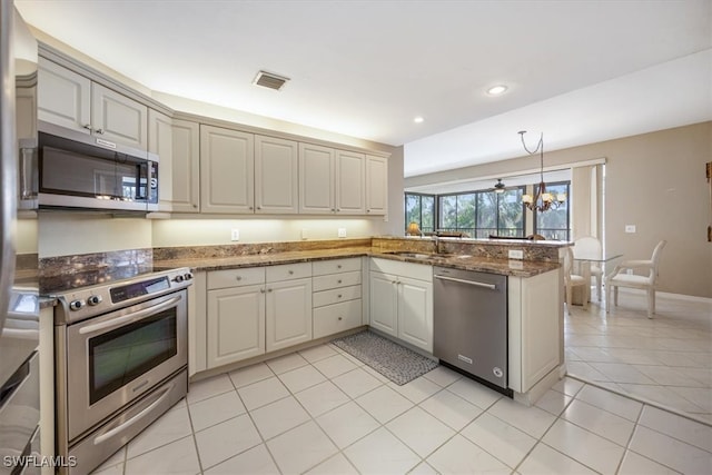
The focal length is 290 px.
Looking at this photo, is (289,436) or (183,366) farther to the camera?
(183,366)

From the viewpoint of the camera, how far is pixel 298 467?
1486 millimetres

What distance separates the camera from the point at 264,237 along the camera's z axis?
125 inches

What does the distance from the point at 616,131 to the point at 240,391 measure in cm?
622

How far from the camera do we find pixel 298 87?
8.45 ft

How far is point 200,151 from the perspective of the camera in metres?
2.52

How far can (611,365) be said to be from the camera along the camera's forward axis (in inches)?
98.1

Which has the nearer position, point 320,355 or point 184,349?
point 184,349

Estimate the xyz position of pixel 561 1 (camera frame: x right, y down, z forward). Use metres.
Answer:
(1.14, -1.31, 1.61)

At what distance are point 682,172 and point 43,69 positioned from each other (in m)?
7.19

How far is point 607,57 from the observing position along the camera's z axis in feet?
6.95

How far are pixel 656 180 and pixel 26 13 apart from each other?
23.8 feet

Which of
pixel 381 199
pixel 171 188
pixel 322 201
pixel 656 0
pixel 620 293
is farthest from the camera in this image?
pixel 620 293

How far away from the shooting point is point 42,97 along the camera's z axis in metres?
1.57

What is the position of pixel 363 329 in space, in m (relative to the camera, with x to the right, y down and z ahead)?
(0.08, 1.04, 3.28)

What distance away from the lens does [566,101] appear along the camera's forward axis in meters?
3.40

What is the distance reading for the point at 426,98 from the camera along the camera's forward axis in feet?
9.28

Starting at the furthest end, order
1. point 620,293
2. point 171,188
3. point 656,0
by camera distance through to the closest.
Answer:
point 620,293
point 171,188
point 656,0

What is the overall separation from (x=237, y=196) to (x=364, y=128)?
1.82m

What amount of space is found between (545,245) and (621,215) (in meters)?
4.04

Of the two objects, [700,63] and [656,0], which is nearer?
[656,0]

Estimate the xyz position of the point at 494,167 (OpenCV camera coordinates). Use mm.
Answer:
(3231, -1635, 6762)

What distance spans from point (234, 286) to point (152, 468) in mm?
1183
